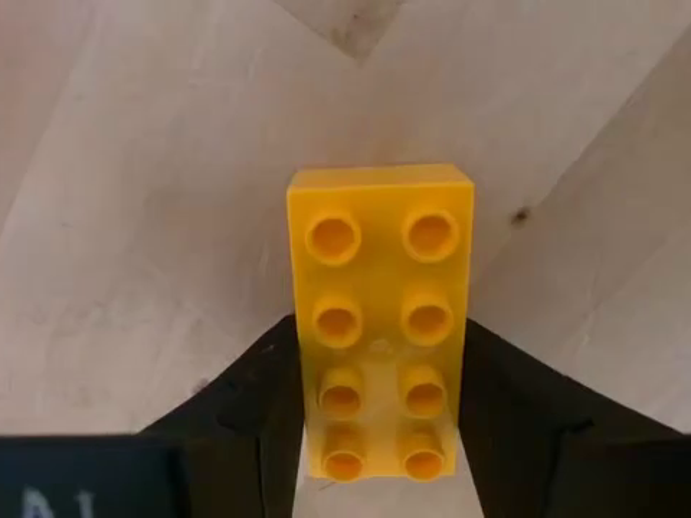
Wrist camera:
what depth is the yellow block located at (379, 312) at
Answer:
About 3.2 inches
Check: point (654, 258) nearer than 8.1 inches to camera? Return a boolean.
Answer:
True
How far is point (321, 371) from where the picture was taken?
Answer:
About 3.4 inches
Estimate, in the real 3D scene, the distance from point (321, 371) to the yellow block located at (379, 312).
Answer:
About 0.6 inches
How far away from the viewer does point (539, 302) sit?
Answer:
About 4.0 inches
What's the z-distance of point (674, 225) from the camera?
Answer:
About 3.8 inches
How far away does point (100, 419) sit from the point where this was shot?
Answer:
About 4.2 inches
